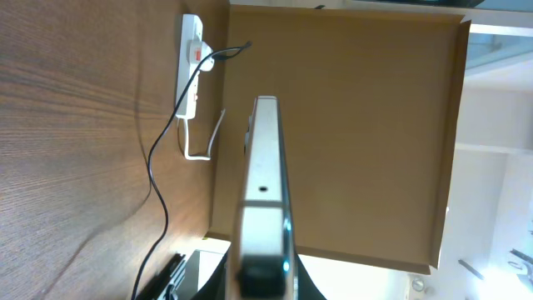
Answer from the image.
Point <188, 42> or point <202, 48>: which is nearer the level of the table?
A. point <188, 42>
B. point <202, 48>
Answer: A.
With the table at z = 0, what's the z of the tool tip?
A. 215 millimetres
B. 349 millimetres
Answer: A.
